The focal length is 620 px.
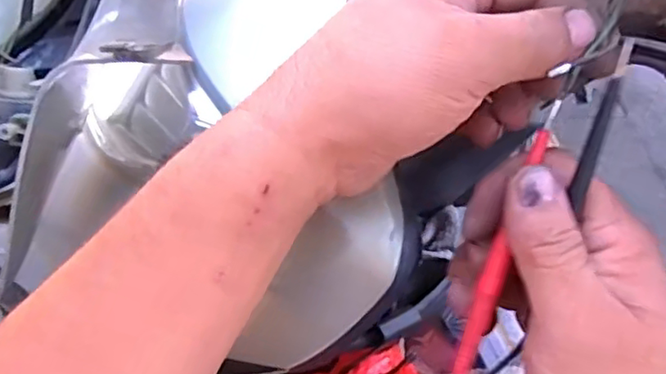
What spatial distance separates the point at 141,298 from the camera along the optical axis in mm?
232

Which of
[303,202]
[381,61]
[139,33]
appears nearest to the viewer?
[381,61]

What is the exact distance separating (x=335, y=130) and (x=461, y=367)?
0.12m

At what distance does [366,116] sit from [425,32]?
0.04 metres

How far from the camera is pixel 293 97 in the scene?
22.3 centimetres

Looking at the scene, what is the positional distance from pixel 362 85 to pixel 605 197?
0.362ft

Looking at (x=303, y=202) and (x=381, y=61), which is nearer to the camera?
(x=381, y=61)

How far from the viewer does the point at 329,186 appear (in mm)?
247

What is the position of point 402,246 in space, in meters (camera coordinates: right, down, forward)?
(0.031, 0.027, 0.280)

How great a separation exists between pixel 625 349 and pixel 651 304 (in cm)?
2.4

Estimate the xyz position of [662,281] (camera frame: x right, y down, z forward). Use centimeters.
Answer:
(12.5, 3.6, 23.7)

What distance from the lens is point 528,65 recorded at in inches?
9.09

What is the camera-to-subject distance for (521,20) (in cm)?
23.0

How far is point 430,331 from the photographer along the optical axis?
54.9 centimetres

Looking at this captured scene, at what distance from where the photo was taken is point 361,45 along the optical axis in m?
0.22

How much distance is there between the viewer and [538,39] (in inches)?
8.98

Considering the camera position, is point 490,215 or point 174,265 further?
point 490,215

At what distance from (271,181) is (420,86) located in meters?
0.06

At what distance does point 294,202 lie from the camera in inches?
9.48

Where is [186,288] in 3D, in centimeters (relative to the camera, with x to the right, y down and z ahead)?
(-5.5, 3.8, 23.4)

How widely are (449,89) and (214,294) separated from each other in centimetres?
11.8

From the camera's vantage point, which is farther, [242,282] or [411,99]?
[242,282]

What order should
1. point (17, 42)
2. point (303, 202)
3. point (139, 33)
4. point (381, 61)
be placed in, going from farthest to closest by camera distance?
point (17, 42), point (139, 33), point (303, 202), point (381, 61)
